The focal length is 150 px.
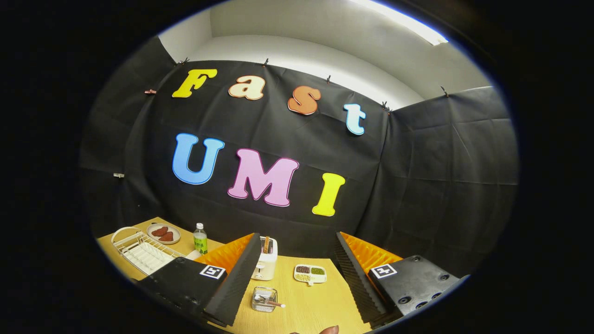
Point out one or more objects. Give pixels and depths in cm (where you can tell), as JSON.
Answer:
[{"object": "wooden table", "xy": [315, 311]}, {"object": "small clear basket", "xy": [264, 298]}, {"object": "bottle", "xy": [200, 238], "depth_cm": 46.1}, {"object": "white toaster", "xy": [266, 260], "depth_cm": 45.1}, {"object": "white wire dish rack", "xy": [141, 252]}]

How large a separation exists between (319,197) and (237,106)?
2.635 ft

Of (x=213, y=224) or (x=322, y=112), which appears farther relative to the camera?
(x=322, y=112)

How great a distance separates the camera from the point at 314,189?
88.0 centimetres

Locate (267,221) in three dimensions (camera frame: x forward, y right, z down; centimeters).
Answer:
(80.3, -18.8, 31.0)

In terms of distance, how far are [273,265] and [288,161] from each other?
23.85 inches

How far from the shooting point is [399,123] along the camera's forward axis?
0.953 m

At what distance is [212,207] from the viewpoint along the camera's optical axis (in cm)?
72.3

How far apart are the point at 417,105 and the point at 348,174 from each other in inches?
34.34

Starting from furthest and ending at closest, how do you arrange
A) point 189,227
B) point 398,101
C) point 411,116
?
point 398,101 → point 411,116 → point 189,227

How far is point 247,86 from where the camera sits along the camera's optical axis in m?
0.786

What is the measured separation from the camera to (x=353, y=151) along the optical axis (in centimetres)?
96.3

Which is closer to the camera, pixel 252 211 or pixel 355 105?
pixel 252 211

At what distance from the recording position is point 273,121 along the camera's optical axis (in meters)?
0.824

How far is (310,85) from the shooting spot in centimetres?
89.7

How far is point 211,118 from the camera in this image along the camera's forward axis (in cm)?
72.7

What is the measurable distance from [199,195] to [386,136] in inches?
54.15

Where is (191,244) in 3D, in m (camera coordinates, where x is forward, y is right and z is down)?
(0.532, -0.548, 0.411)
